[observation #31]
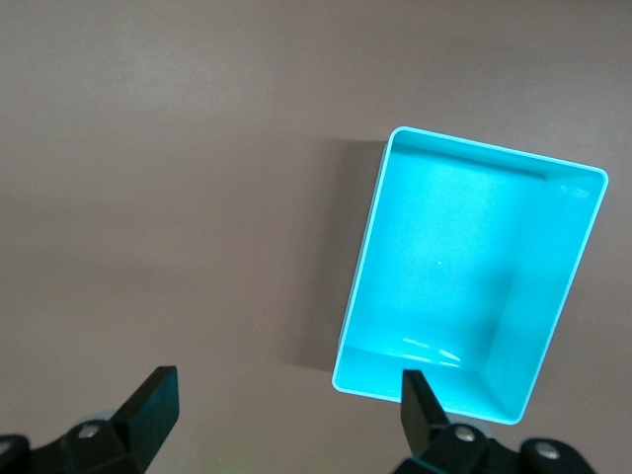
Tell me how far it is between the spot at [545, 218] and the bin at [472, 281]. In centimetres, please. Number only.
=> 12
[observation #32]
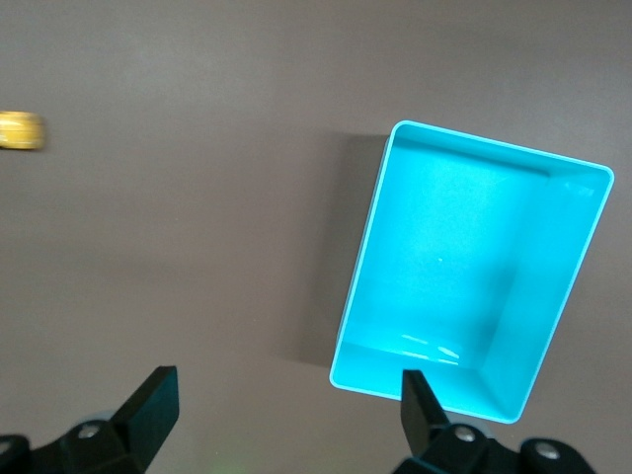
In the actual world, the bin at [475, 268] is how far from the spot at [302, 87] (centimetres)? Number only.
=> 33
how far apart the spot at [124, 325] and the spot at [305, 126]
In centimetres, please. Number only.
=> 40
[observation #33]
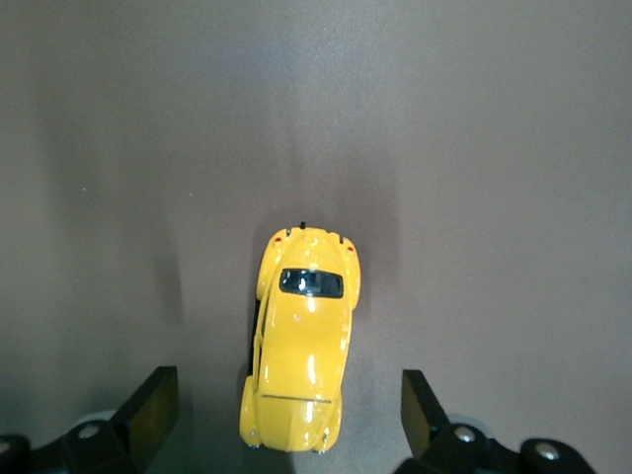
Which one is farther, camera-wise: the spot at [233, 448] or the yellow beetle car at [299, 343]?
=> spot at [233, 448]
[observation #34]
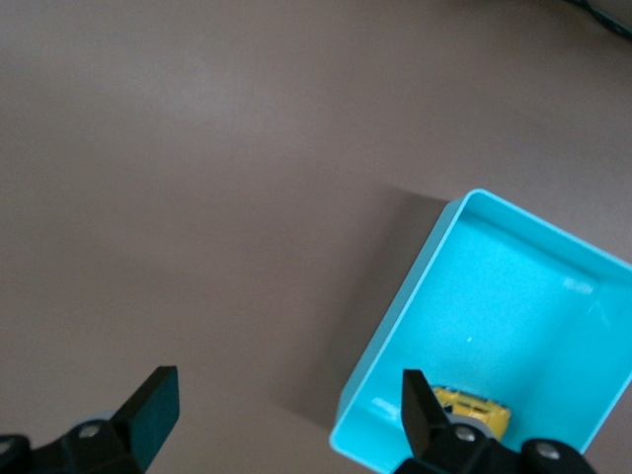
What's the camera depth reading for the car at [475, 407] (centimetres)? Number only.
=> 47
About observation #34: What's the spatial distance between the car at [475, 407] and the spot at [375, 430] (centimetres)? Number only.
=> 13
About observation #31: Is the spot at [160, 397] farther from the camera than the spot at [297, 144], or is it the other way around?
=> spot at [297, 144]
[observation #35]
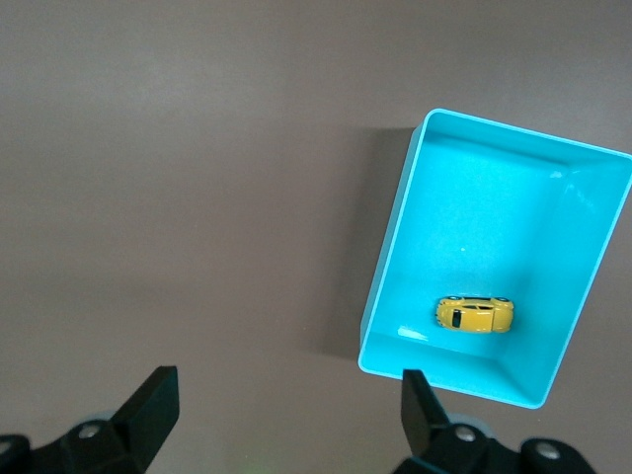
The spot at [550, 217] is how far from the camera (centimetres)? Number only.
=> 51
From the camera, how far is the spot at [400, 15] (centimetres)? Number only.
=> 48
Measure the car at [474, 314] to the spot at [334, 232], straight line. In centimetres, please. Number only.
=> 22
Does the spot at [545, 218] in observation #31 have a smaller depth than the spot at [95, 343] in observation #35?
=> yes
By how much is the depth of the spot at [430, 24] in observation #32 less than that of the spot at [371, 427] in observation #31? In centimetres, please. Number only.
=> 13
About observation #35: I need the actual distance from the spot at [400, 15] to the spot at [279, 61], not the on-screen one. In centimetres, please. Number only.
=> 16
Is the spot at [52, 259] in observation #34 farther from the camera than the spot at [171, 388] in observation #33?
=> yes
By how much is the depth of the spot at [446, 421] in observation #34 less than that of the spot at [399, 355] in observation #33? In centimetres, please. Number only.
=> 8
